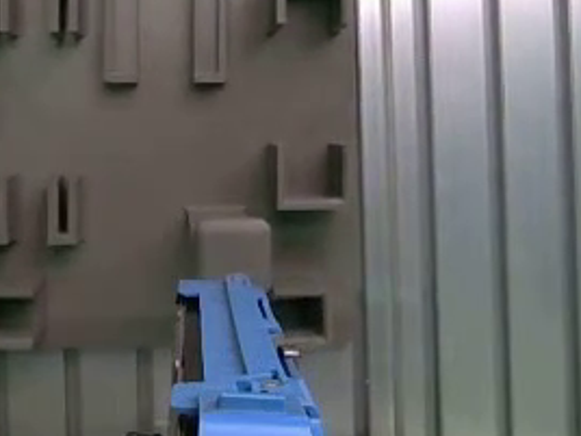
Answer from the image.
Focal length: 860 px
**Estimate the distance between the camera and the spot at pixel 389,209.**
48.8 cm

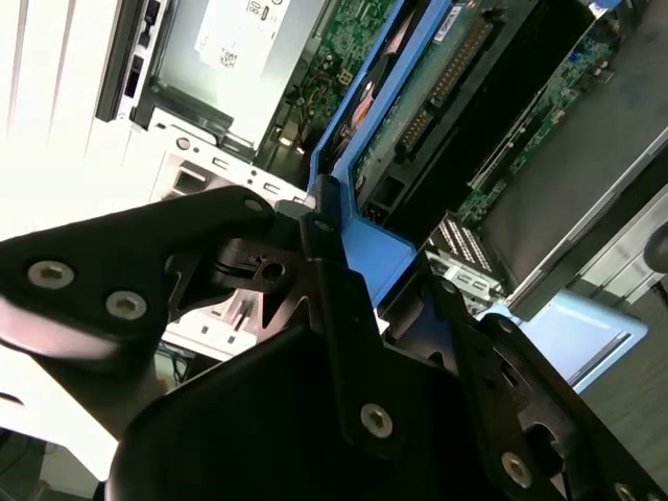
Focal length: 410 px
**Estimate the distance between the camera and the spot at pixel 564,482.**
8.9 cm

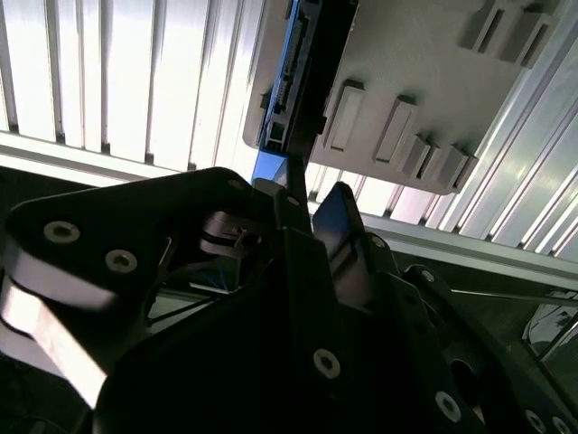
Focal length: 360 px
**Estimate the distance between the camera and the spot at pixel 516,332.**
155.4 cm

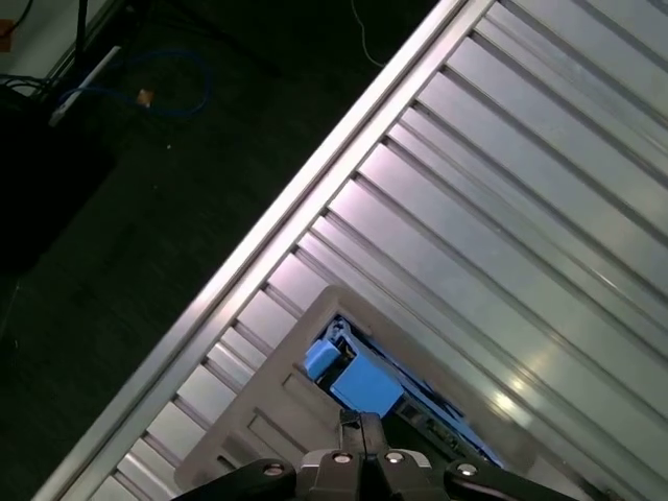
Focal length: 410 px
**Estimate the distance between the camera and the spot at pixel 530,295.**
33.7 cm

